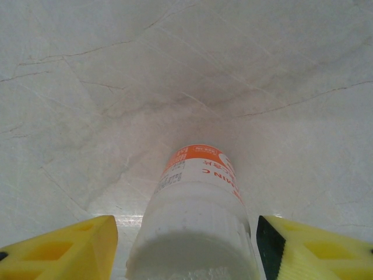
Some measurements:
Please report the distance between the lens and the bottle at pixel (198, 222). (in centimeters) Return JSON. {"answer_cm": 7.1}
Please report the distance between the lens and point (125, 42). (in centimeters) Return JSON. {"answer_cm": 13.1}
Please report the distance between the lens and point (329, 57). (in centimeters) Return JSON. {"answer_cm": 12.3}
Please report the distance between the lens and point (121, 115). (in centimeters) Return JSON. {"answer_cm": 14.2}
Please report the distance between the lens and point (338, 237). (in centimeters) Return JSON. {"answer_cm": 7.2}
